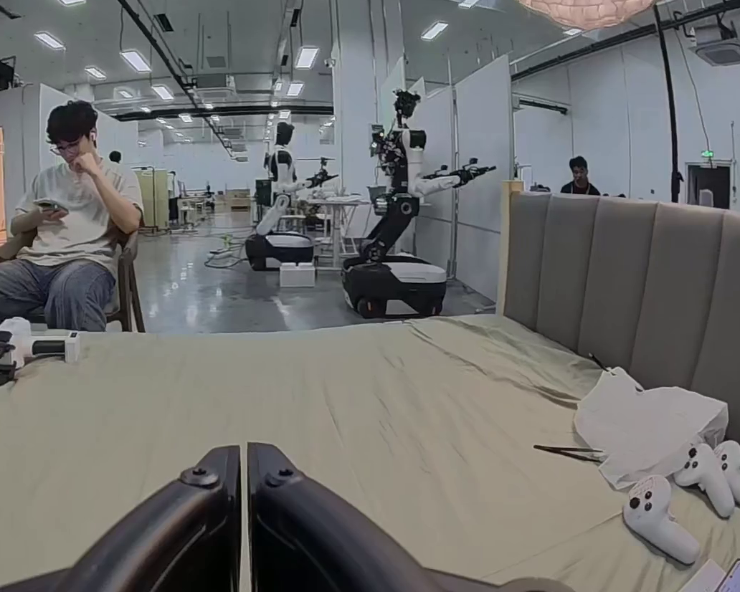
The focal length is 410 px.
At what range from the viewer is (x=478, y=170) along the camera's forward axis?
258.9 centimetres

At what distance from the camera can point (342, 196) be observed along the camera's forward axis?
3971mm

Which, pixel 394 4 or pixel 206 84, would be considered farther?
pixel 206 84

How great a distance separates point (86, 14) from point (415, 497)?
25.731 feet

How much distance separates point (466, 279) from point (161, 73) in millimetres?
6841

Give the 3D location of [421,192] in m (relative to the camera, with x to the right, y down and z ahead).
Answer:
(0.350, -0.658, 2.610)

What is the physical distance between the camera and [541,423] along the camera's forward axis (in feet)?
2.07

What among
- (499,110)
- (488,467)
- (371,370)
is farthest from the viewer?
(499,110)

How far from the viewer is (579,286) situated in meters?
0.88

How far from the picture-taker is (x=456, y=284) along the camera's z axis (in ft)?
12.00

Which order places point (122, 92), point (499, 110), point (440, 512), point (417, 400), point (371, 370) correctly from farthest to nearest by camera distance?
point (122, 92)
point (499, 110)
point (371, 370)
point (417, 400)
point (440, 512)

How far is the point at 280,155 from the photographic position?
12.673ft

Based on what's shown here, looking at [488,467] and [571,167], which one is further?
[571,167]

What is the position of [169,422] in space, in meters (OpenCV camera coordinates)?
(-0.299, 0.203, 0.558)

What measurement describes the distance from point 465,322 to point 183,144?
23.246 feet

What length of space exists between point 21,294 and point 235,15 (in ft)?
23.29

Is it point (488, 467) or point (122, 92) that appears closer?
point (488, 467)

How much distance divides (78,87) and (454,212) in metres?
7.18

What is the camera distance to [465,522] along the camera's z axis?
1.393ft

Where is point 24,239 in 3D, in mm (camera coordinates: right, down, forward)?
(-1383, -225, 1223)

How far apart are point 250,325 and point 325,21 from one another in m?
5.79

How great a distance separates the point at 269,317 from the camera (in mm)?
2686

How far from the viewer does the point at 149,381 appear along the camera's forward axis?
0.68 m
